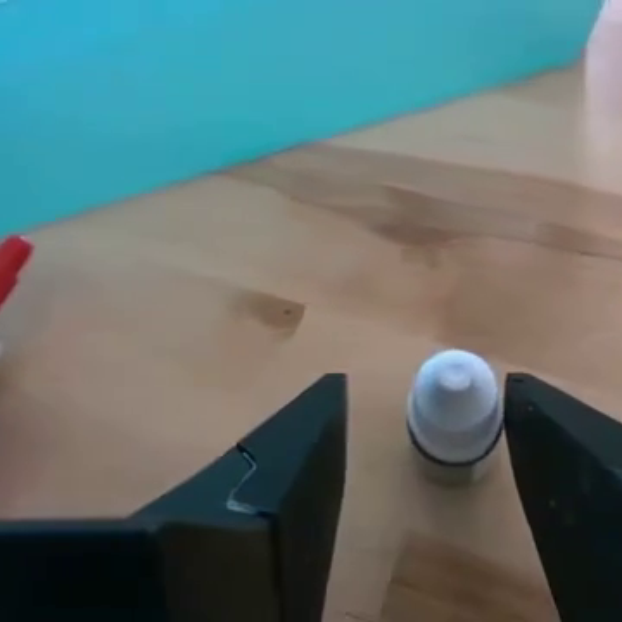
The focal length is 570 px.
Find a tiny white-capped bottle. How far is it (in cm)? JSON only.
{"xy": [451, 415], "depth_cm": 10.7}
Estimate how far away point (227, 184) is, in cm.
17.6
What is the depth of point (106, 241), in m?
0.17
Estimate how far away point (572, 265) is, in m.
0.15
